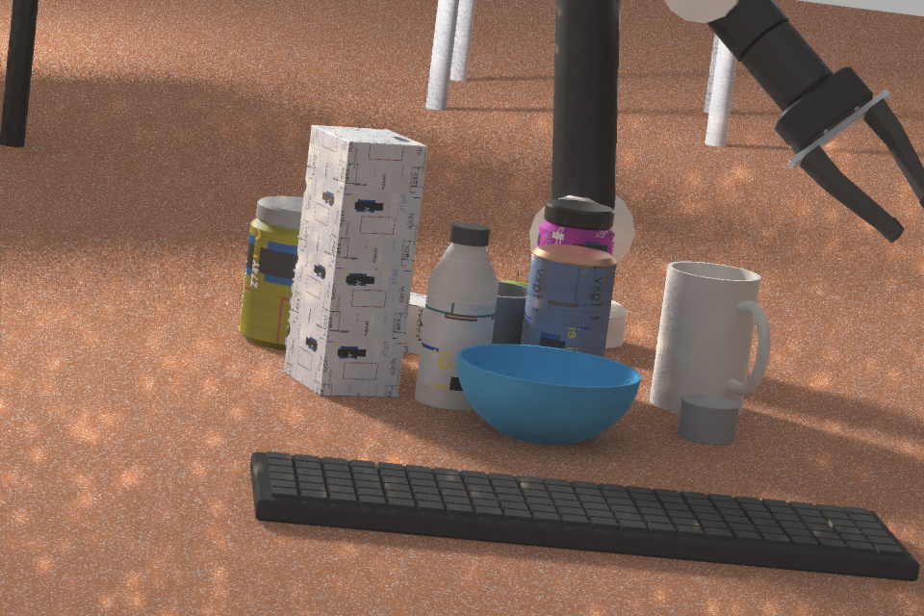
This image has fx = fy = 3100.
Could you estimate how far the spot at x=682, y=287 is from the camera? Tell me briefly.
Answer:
Around 2.44 meters.
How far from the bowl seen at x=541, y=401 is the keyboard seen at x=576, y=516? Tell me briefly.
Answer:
Straight line: 0.24 meters.
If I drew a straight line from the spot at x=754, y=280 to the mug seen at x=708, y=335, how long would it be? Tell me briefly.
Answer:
I get 0.06 meters.
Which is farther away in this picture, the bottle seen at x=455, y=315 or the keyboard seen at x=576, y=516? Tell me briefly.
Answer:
The bottle is the more distant one.
